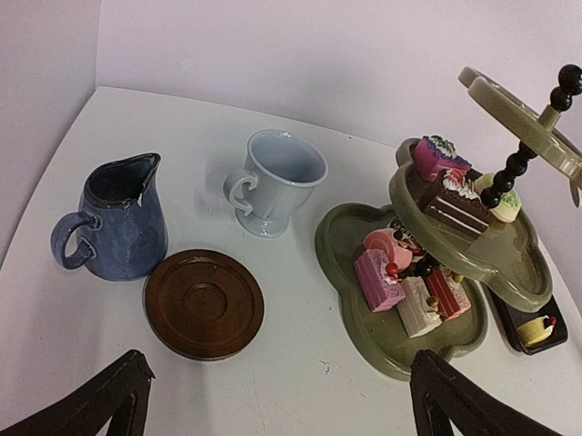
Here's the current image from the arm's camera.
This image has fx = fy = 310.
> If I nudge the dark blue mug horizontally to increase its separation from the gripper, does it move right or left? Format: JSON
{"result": "left"}
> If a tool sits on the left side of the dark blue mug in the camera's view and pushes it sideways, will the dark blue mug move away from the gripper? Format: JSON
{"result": "no"}
